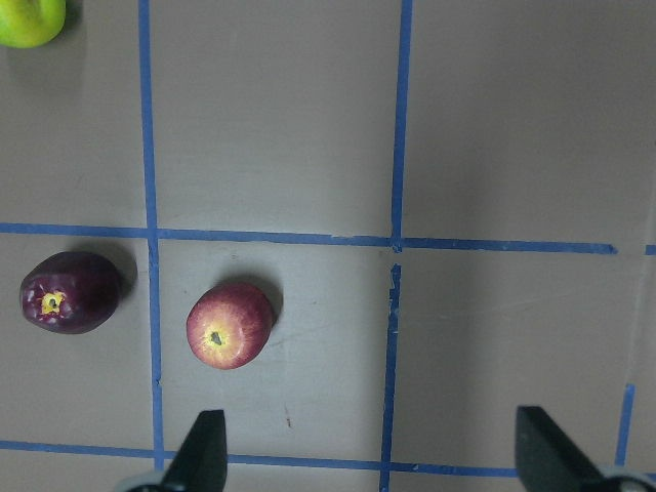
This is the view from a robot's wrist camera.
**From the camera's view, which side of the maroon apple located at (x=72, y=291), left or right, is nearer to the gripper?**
Right.

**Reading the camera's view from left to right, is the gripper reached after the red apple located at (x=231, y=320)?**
Yes.

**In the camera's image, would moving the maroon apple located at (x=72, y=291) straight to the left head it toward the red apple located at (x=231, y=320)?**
No.

